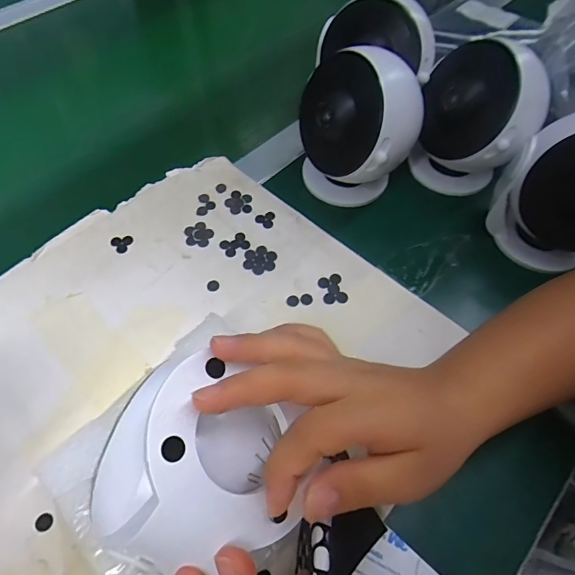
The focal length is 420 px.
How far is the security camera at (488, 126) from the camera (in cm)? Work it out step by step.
Endpoints: (478, 38), (478, 191)
True size ≈ 14.1 cm
Size in pixels = 191 − 38 = 153 px
Distance from the camera = focal length × true size ÷ size in pixels = 420 × 14.1 ÷ 153 = 38.7 cm
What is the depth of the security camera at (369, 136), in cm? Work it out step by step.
Endpoints: (363, 45), (363, 205)
True size ≈ 14.3 cm
Size in pixels = 205 − 45 = 160 px
Distance from the camera = focal length × true size ÷ size in pixels = 420 × 14.3 ÷ 160 = 37.5 cm
